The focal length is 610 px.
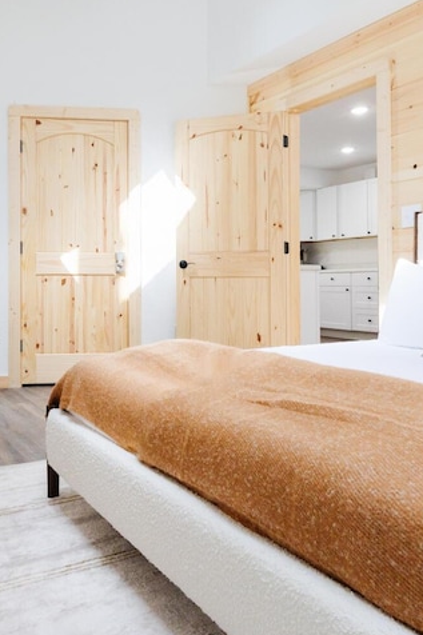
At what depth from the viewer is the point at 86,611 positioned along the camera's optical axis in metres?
1.62

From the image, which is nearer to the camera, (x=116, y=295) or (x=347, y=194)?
(x=116, y=295)

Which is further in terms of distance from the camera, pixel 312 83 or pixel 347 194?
pixel 347 194

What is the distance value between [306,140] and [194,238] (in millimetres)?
3255

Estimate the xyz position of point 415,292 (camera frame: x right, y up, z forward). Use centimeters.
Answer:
(94, 12, 291)

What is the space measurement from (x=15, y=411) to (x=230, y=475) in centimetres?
285

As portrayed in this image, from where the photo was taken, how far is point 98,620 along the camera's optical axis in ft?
5.18

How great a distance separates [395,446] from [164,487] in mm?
632

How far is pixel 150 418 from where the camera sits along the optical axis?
166 cm

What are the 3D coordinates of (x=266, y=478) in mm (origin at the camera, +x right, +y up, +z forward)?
(103, -311, 1222)

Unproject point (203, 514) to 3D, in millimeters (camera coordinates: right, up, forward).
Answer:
(-22, -438, 1395)

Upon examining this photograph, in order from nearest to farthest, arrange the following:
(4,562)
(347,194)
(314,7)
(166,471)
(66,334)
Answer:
(166,471) → (4,562) → (314,7) → (66,334) → (347,194)

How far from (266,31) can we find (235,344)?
230 centimetres

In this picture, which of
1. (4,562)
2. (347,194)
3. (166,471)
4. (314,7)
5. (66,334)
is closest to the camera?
(166,471)

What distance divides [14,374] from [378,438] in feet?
12.9

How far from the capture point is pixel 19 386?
184 inches

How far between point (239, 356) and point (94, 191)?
3058mm

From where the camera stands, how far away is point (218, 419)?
4.75 ft

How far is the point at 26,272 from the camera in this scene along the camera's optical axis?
467 centimetres

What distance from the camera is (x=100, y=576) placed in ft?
5.90

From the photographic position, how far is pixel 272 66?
452cm

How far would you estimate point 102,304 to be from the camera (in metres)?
4.83

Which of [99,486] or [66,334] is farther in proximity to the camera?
[66,334]
